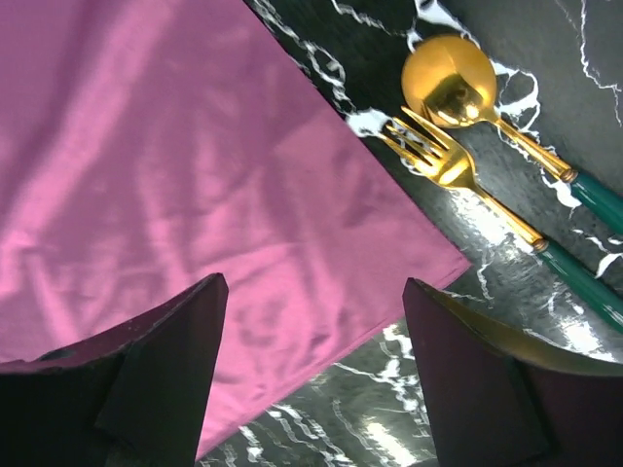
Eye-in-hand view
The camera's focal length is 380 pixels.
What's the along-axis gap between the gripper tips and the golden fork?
The gripper's remaining advance to be level with the golden fork is 8.6 cm.

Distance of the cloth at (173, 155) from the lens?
From the look of it, the cloth at (173, 155) is 24.3 cm from the camera.

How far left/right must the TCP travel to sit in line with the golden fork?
With respect to the gripper tips, the lateral displacement of the golden fork is 7.1 cm to the right.

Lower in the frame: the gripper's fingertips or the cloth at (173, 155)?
In the frame, the gripper's fingertips appear lower than the cloth at (173, 155).

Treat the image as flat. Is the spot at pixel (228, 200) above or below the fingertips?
The spot at pixel (228, 200) appears above the fingertips in the image.

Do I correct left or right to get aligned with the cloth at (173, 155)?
To grasp the cloth at (173, 155), the jaws have to slide left.

